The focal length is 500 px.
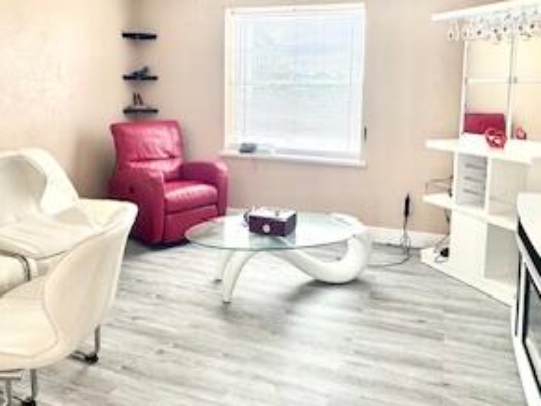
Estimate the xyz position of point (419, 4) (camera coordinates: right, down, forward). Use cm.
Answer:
(126, -170, 412)

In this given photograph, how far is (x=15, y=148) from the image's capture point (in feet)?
12.8

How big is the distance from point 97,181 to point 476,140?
3400 millimetres

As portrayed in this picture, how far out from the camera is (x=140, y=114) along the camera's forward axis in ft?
17.1

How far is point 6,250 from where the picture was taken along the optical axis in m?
2.75

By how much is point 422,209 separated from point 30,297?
346cm

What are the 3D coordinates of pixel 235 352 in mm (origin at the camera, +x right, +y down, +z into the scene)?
(-188, 759, 2728)

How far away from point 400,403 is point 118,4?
4286mm

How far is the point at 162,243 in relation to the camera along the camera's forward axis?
4293 mm

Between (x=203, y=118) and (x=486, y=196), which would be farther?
(x=203, y=118)

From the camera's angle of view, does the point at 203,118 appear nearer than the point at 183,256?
No

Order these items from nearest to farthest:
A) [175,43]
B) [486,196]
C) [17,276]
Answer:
[17,276] → [486,196] → [175,43]

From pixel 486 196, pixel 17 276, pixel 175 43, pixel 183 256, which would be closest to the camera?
pixel 17 276

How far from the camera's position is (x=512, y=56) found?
11.6 ft

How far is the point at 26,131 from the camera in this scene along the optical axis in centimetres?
400

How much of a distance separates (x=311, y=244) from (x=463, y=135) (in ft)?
5.60

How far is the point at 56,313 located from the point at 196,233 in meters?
1.81

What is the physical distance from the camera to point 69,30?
4.24 meters

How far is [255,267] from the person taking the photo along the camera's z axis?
390 cm

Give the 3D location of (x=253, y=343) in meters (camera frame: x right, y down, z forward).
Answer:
(-0.09, 0.74, 2.82)

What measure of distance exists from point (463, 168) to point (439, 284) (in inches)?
33.9

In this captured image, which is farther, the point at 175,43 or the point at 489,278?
the point at 175,43

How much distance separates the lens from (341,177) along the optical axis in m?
4.69
